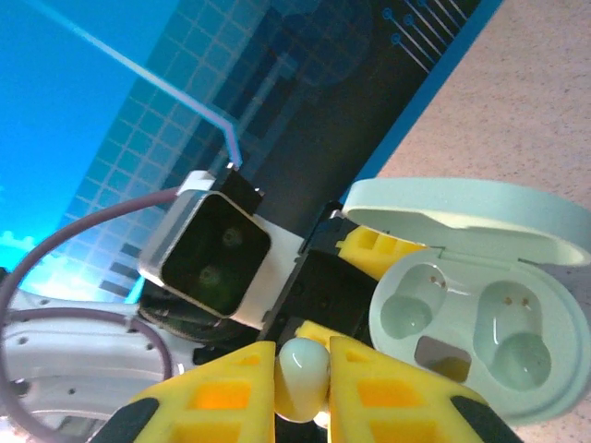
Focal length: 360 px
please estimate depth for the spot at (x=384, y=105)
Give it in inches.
About 26.7 in.
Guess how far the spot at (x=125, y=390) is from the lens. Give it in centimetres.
29.7 cm.
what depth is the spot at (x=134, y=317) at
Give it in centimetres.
Somewhere near 28.6 cm.
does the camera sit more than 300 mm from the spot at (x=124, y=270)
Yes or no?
Yes
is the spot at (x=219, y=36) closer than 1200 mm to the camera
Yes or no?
Yes
